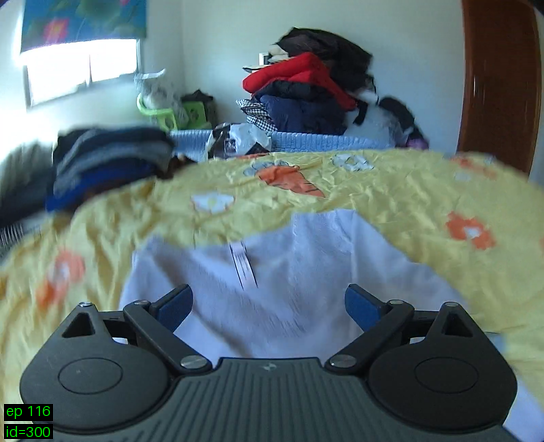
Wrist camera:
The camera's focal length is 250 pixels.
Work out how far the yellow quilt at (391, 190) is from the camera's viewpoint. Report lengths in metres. 0.399 m.
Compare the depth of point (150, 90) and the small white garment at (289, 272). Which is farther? Point (150, 90).
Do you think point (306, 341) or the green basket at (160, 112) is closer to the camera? Point (306, 341).
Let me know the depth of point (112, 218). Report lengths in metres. 0.298 m.
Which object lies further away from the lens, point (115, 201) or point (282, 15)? Point (282, 15).
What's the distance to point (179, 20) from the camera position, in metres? 1.839 m.
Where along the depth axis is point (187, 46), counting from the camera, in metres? 2.007 m.
